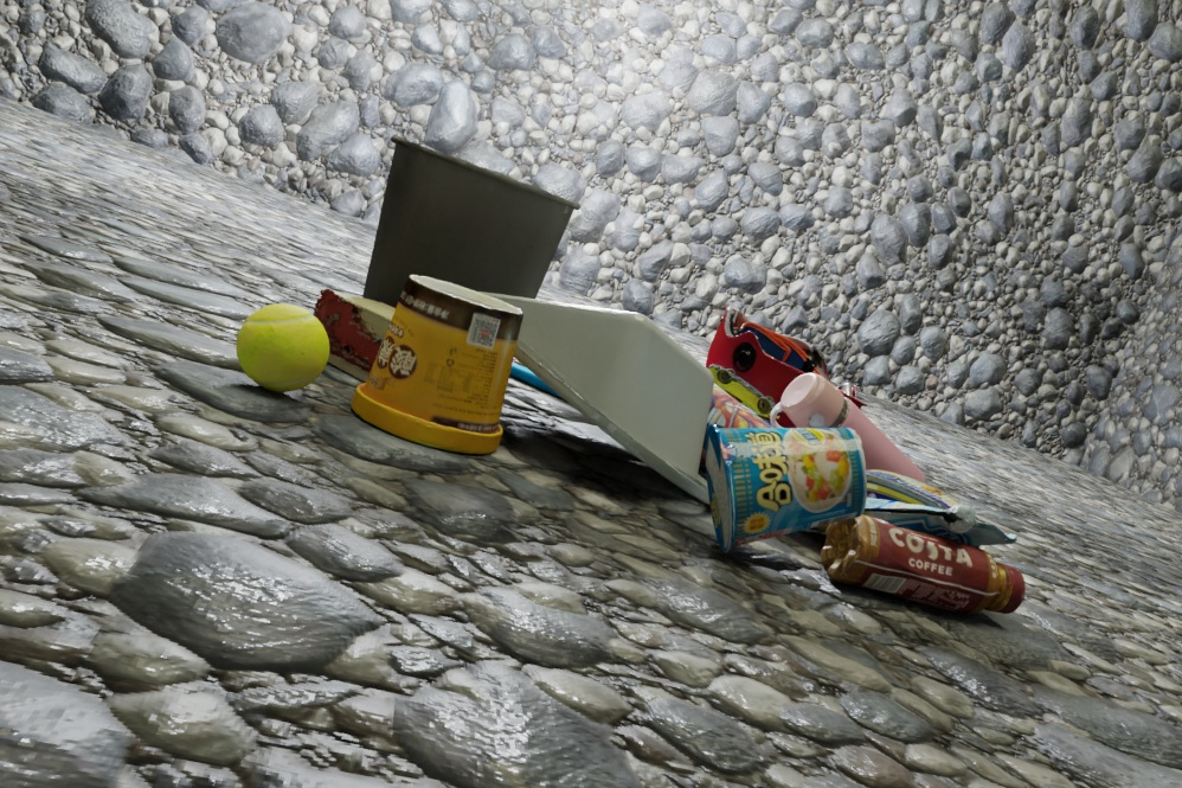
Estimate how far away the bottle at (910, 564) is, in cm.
88.8
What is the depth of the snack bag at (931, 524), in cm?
95.5
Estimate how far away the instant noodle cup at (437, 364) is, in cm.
86.2
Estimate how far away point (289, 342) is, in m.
0.780
